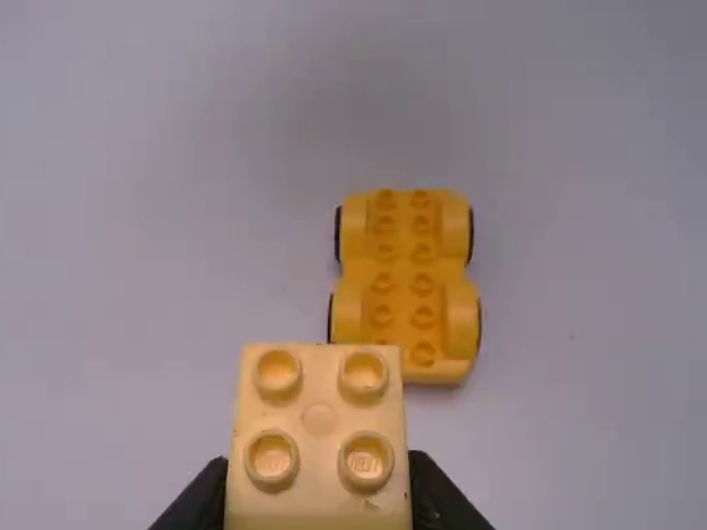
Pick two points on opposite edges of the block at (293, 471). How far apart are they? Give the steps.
Physical span ≈ 3.2 cm
Endpoints: (228, 471), (408, 471)
Span in pixels = 408 − 228 = 180 px
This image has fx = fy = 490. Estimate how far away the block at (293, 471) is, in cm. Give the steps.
Depth = focal length × physical span / span in pixels = 490 × 3.2 / 180 = 8.7 cm
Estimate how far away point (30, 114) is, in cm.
33.0
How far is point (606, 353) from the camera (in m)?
0.20
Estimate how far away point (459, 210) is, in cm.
20.8
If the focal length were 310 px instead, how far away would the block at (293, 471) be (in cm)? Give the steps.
Depth = focal length × physical span / span in pixels = 310 × 3.2 / 180 = 5.5 cm
